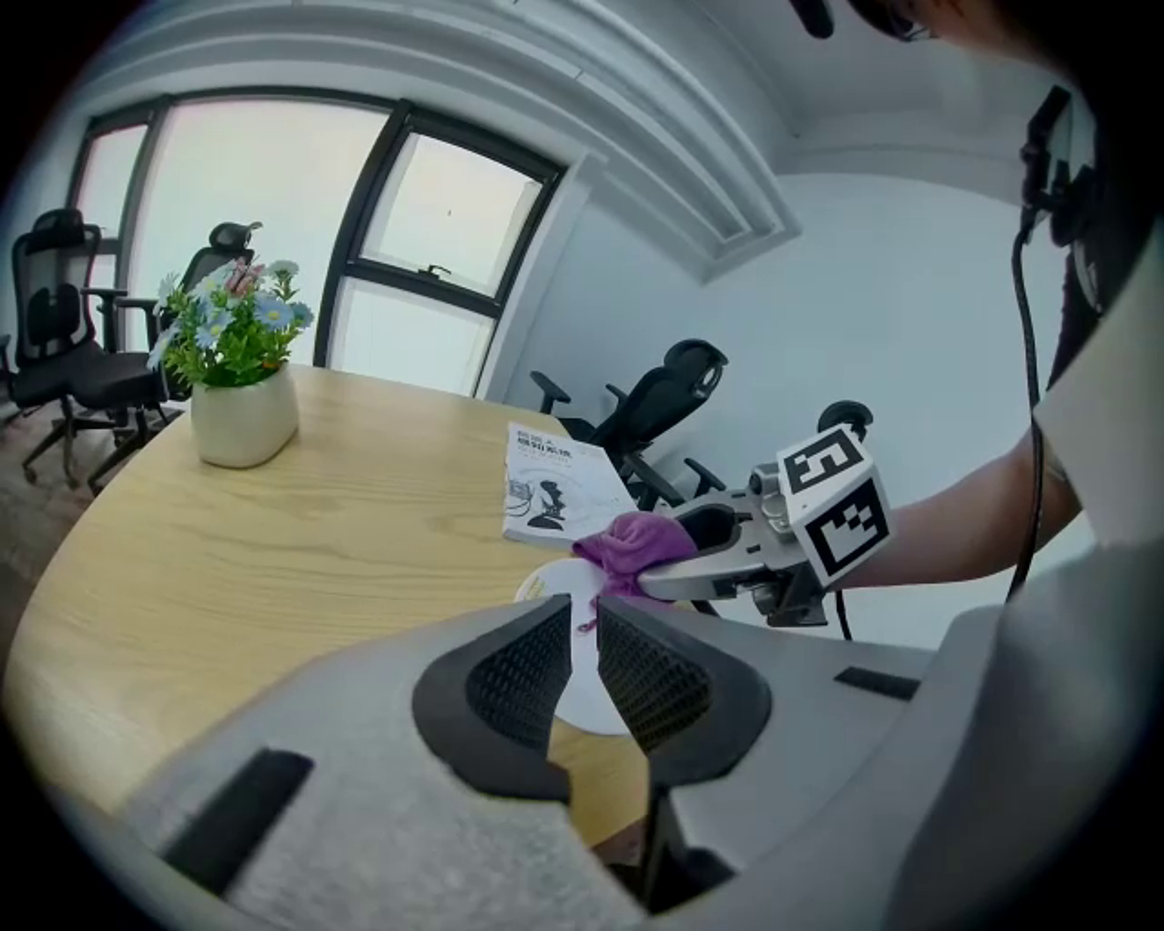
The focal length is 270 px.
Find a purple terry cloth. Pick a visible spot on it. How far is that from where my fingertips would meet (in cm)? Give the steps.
Where the fingertips would meet: pixel (601, 588), depth ≈ 11.0 cm
Purple terry cloth: pixel (641, 540), depth ≈ 20.8 cm
Forward = object depth − fingertip depth = 20.8 − 11.0 = 9.8 cm
Right of the fingertips ≈ 3.8 cm
Down from the fingertips ≈ 0.9 cm
Distance = √(forward² + right² + down²) = √(9.8² + 3.8² + 0.9²) = 10.5 cm
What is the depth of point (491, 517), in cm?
27.7
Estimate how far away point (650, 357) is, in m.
1.675
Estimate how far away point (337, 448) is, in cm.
25.1
